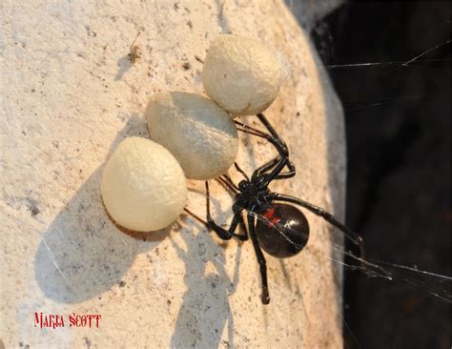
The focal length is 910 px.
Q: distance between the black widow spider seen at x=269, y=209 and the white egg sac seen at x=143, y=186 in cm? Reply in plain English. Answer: Straight-line distance, the black widow spider seen at x=269, y=209 to the white egg sac seen at x=143, y=186: 2.7 cm.
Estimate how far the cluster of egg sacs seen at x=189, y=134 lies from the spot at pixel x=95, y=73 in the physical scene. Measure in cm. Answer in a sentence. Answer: Between the spot at pixel x=95, y=73 and the cluster of egg sacs seen at x=189, y=134, the distance is 1.5 cm.
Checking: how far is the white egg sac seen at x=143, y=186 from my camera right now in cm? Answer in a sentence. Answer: In camera coordinates, the white egg sac seen at x=143, y=186 has a depth of 11.0 cm.
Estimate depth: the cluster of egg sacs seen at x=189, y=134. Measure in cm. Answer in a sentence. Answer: The cluster of egg sacs seen at x=189, y=134 lies at roughly 11.6 cm from the camera.
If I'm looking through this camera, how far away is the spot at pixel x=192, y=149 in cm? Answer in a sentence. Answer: The estimated depth of the spot at pixel x=192, y=149 from the camera is 11.7 cm.
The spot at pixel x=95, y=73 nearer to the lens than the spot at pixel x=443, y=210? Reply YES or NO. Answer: YES
